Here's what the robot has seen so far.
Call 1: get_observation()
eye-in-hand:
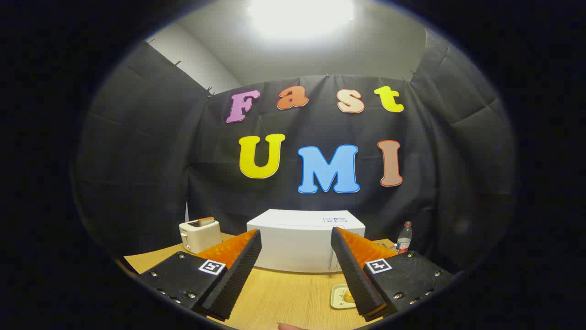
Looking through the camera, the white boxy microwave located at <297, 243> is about 43.5 cm away.
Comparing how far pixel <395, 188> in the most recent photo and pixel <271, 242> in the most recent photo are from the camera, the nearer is pixel <271, 242> in the most recent photo.
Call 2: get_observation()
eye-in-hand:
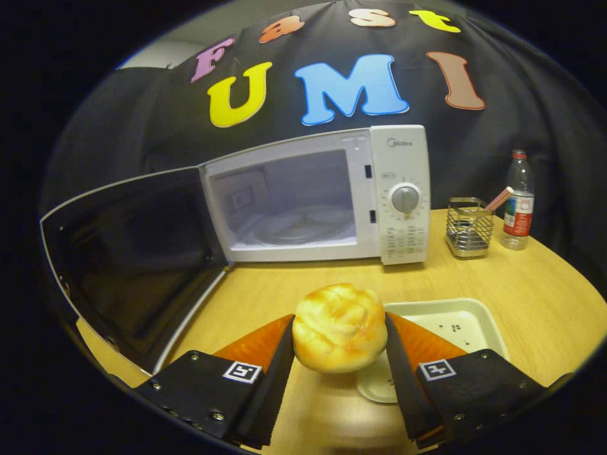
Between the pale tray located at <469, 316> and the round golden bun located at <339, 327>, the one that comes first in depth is the round golden bun.
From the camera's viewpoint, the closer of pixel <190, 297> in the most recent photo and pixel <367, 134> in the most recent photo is pixel <367, 134> in the most recent photo.
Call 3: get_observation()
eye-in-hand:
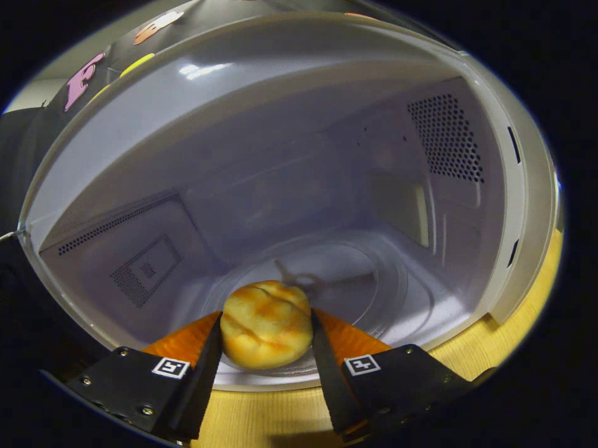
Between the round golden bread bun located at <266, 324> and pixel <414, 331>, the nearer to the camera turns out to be the round golden bread bun located at <266, 324>.
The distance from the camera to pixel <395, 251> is 21.4 cm.
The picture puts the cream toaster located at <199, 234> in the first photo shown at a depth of 50.4 cm.
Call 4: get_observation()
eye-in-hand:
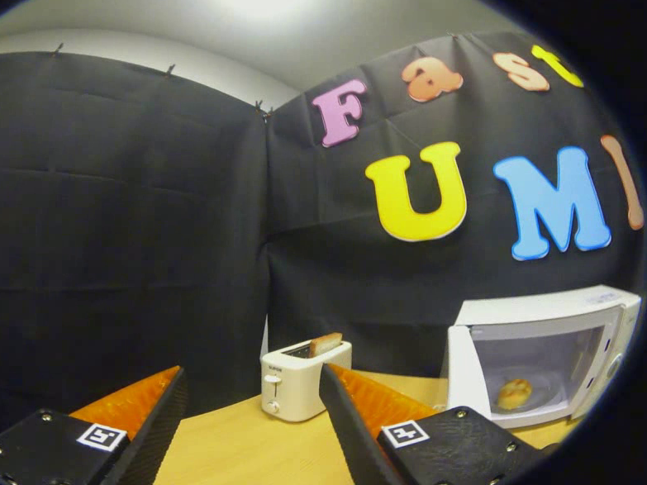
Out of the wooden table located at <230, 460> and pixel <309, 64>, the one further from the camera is pixel <309, 64>.
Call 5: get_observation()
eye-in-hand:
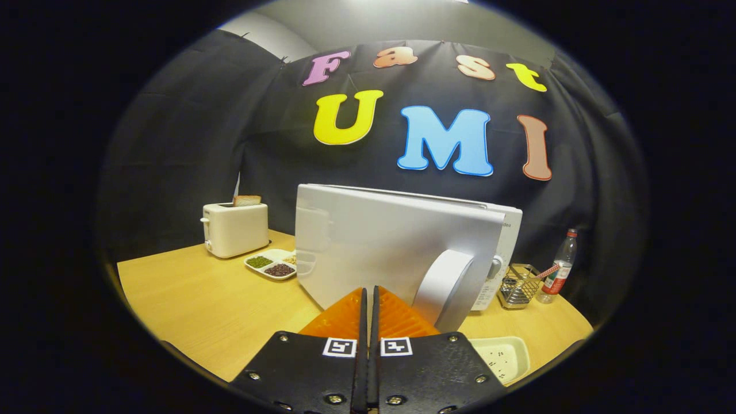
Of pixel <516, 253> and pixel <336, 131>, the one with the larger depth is pixel <336, 131>.
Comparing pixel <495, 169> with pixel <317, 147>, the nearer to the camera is pixel <495, 169>.
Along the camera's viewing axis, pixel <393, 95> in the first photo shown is 80.3 cm out.
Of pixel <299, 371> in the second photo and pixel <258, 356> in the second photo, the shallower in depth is pixel <258, 356> in the second photo.
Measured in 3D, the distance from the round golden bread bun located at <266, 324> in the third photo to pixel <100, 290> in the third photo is 14.5 cm.
